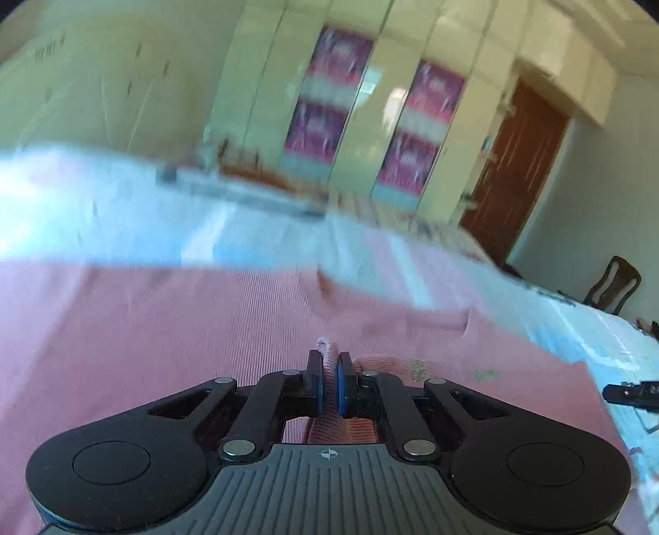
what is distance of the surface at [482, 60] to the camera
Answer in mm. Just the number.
1720
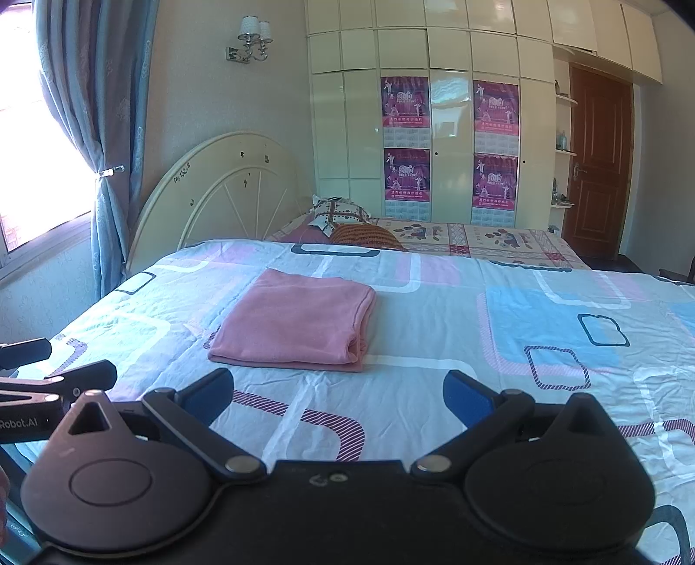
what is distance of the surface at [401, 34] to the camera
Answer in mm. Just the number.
1943
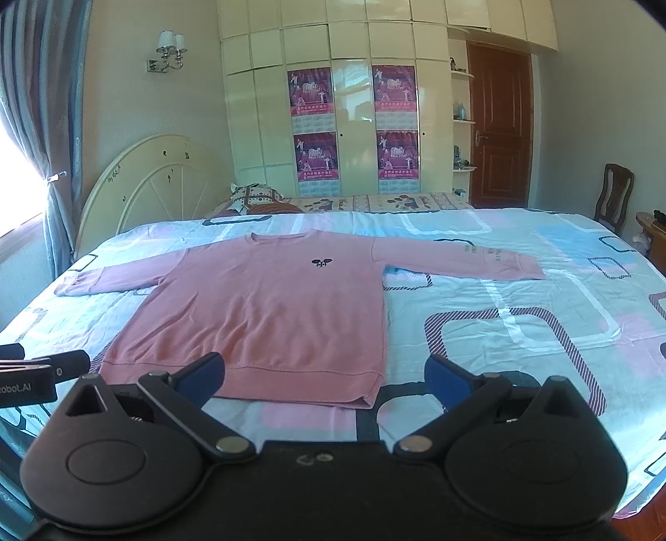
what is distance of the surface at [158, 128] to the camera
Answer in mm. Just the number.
1558
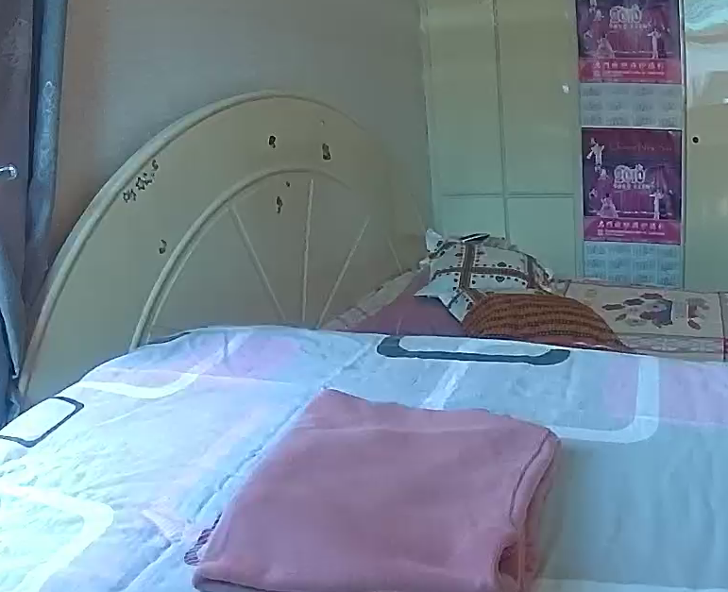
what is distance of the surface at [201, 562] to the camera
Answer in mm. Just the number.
513
